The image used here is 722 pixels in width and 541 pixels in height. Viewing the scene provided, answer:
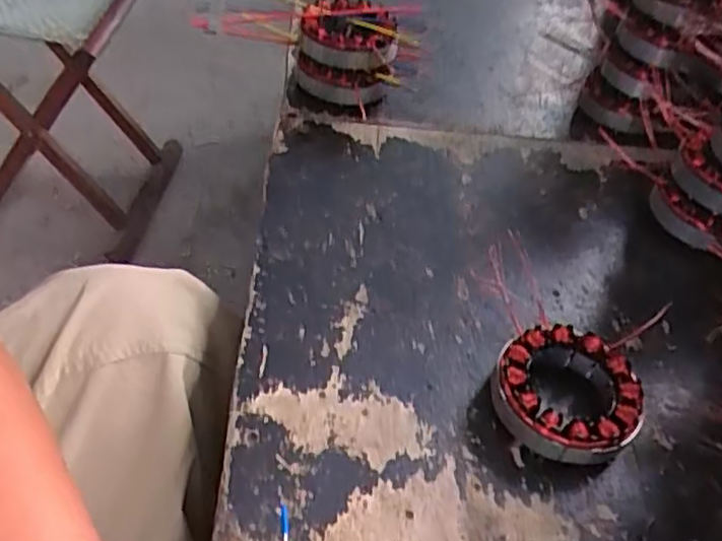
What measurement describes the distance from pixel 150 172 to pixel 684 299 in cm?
125.8

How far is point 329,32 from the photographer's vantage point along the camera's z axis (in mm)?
634

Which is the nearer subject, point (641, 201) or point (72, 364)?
point (72, 364)

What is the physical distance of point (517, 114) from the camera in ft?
2.158

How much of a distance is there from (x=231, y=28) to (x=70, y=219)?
0.886 meters

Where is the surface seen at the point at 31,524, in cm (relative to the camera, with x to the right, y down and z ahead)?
(-12.9, 10.0, 26.3)

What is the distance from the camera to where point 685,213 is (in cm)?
54.2

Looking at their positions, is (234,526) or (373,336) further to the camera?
(373,336)

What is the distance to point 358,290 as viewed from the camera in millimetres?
481

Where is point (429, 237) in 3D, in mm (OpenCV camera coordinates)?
(51, -25, 522)

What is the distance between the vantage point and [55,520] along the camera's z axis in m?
0.266

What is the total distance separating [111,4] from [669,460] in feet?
3.851

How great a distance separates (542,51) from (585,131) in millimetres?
150

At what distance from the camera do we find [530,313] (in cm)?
48.2

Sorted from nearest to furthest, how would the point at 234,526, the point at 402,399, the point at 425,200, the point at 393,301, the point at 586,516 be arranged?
1. the point at 234,526
2. the point at 586,516
3. the point at 402,399
4. the point at 393,301
5. the point at 425,200

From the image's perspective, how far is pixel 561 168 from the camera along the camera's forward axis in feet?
1.967

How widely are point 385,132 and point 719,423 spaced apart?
36.4 centimetres

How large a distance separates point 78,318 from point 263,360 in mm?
121

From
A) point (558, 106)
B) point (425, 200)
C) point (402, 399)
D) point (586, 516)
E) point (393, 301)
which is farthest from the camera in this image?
point (558, 106)

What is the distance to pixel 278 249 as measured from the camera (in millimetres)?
494

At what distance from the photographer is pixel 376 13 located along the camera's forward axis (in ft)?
2.142

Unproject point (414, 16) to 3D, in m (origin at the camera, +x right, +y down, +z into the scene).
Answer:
(0.050, -0.238, 0.661)

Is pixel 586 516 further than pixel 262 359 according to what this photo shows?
No
